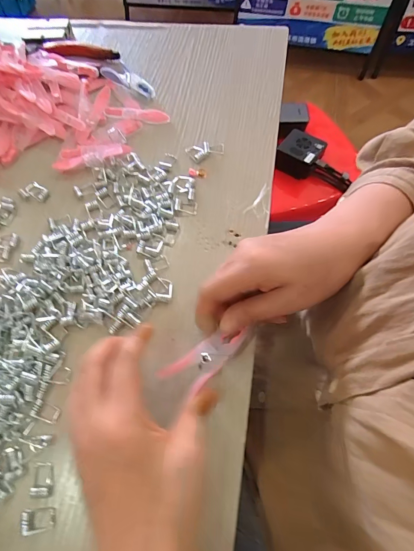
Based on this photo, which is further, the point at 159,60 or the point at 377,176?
the point at 159,60

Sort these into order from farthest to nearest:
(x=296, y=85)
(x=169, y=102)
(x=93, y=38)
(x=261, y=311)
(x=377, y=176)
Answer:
(x=296, y=85) → (x=93, y=38) → (x=169, y=102) → (x=377, y=176) → (x=261, y=311)

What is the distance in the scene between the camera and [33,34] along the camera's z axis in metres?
0.445

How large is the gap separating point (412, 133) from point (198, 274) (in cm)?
22.4

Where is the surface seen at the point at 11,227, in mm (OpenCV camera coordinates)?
(-211, -51, 327)

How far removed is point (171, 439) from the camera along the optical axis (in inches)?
7.78

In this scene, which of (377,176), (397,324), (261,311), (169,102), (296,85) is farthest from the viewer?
(296,85)

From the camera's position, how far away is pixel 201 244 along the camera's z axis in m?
0.325

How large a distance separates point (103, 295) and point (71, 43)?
1.248 feet

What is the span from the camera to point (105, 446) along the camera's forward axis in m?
0.178

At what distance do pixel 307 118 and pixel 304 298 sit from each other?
0.608 metres

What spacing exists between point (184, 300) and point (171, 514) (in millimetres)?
163

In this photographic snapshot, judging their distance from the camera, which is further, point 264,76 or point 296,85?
point 296,85

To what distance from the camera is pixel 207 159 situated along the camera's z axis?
1.204 feet

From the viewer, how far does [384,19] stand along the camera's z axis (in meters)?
1.380

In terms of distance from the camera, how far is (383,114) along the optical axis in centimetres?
162.8

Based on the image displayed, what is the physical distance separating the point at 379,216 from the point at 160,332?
0.647 ft

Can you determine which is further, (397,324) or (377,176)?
(377,176)

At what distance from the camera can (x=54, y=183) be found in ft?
1.167

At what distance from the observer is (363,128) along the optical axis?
5.431ft

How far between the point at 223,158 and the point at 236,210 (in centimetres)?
7.0

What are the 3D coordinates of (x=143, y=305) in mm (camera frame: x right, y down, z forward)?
(-61, 26, 294)

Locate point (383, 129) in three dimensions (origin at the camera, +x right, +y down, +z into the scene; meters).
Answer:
(0.799, -0.690, 1.682)
